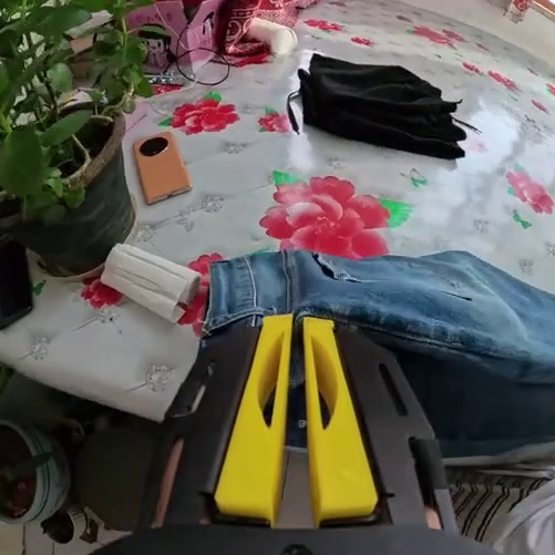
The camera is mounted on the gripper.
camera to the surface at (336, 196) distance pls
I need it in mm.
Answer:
589 millimeters
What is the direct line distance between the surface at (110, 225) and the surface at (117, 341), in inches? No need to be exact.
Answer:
7 inches
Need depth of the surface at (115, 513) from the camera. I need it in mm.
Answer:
698 millimeters
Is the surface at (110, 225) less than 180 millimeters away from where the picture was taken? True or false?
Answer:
False
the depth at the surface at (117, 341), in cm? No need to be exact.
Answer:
43 centimeters
